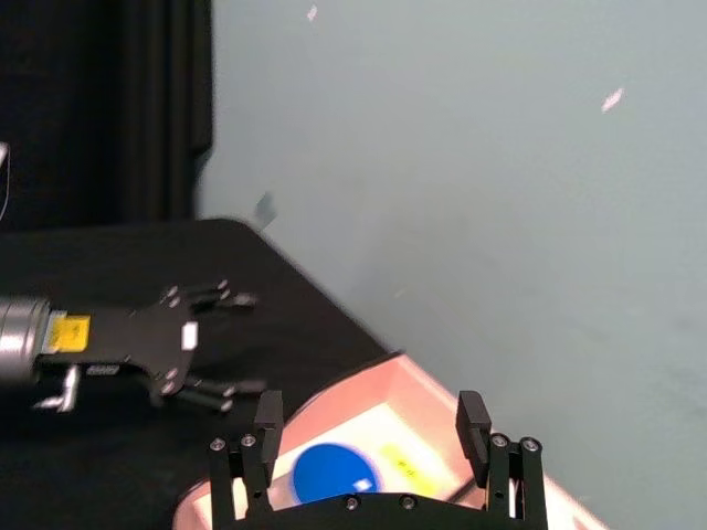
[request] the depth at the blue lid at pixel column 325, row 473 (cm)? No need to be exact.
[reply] It's 23 cm away.
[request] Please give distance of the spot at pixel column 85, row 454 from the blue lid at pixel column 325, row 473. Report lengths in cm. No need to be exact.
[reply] Approximately 26 cm.
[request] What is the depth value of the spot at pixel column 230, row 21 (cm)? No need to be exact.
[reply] I'd say 78 cm.
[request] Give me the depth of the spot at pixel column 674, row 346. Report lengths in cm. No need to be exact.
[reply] Depth: 35 cm.
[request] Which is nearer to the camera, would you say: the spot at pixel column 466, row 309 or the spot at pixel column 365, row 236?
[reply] The spot at pixel column 466, row 309, by the look of it.
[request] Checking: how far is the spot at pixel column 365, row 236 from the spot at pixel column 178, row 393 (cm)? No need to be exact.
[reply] 36 cm
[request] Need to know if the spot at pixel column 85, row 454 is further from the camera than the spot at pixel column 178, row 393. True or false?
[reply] true
